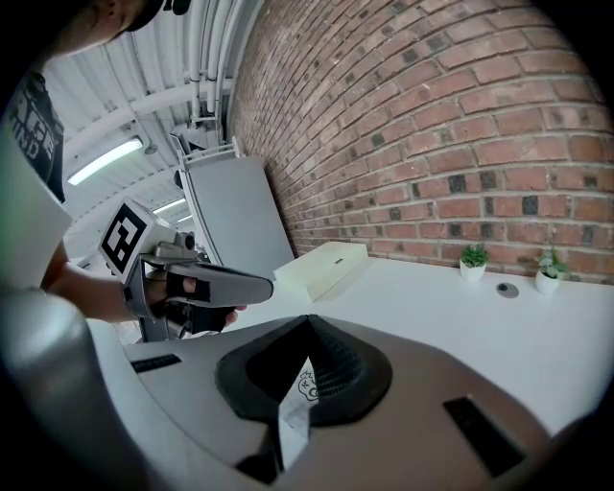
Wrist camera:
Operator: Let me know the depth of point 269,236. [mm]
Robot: ~1024 millimeters
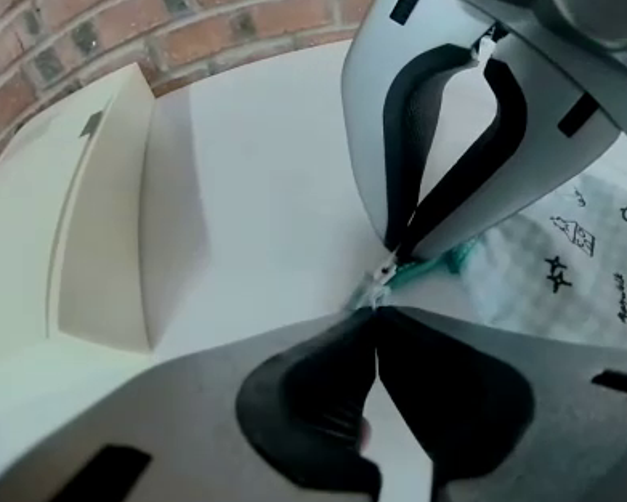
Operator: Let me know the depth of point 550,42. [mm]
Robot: ~35 millimeters
